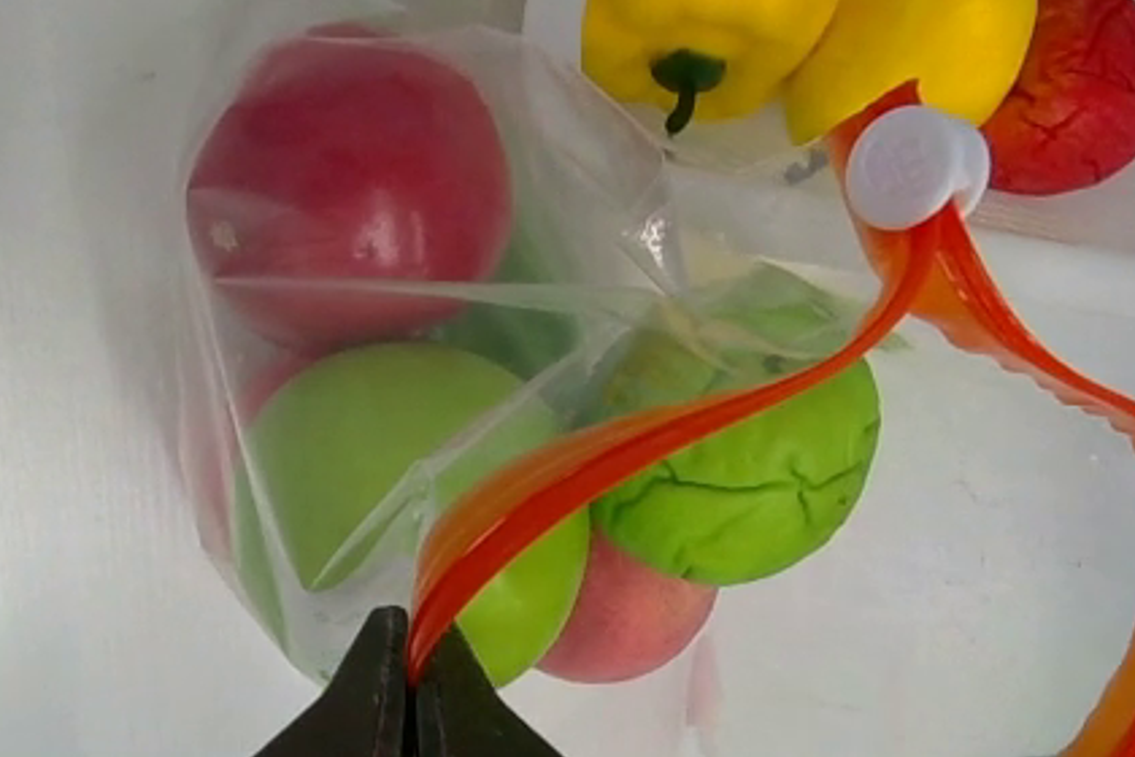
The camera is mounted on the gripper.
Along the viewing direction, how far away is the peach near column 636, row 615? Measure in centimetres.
about 27.4 centimetres
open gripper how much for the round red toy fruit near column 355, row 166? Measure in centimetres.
about 7.3 centimetres
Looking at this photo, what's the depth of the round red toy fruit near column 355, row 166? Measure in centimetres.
about 22.1 centimetres
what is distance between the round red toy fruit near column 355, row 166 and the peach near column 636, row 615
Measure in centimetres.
about 13.2 centimetres
